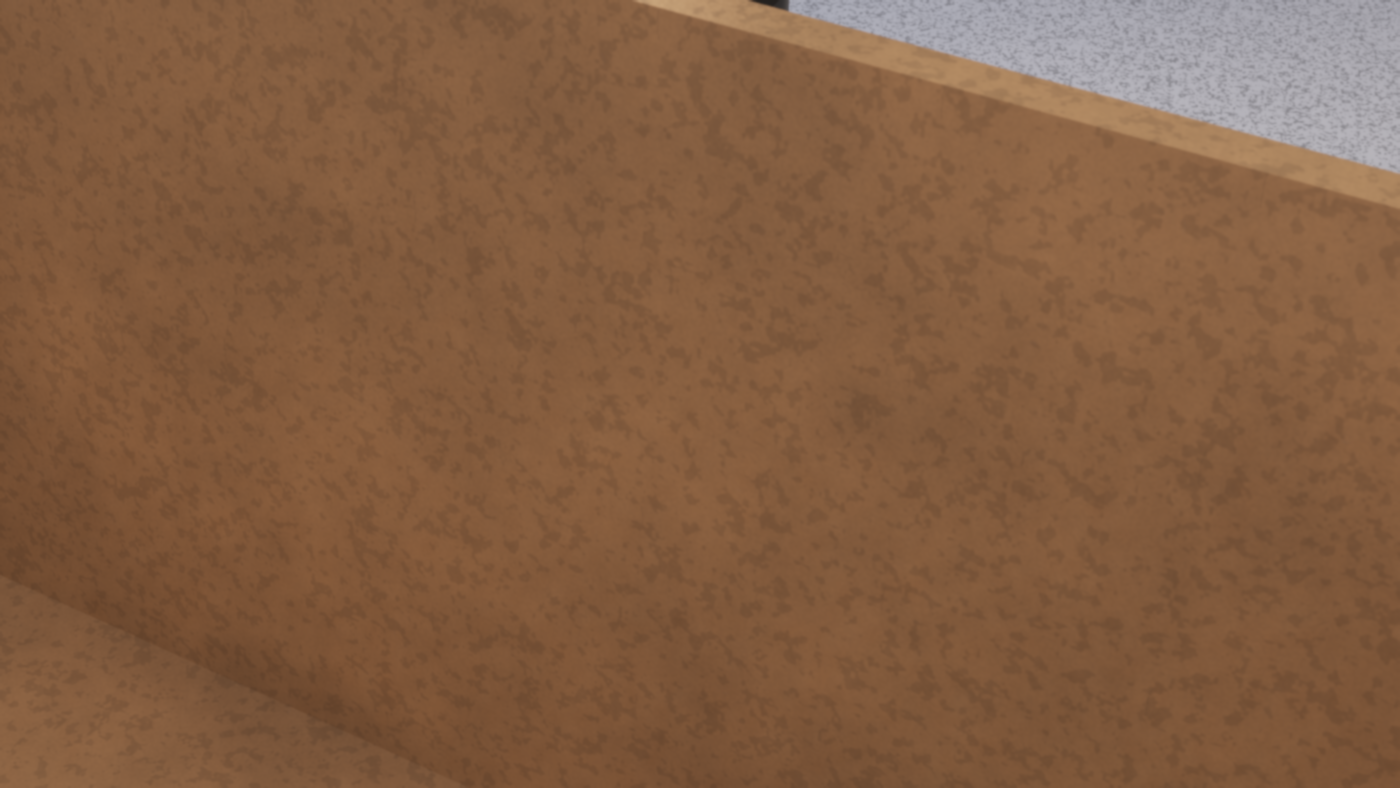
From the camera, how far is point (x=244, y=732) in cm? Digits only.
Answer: 51.5
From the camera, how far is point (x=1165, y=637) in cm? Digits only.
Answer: 37.5
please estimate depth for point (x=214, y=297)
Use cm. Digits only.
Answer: 45.9
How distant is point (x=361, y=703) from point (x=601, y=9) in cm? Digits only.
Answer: 21.2
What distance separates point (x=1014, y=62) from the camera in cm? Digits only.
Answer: 85.7
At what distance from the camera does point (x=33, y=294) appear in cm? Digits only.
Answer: 49.1
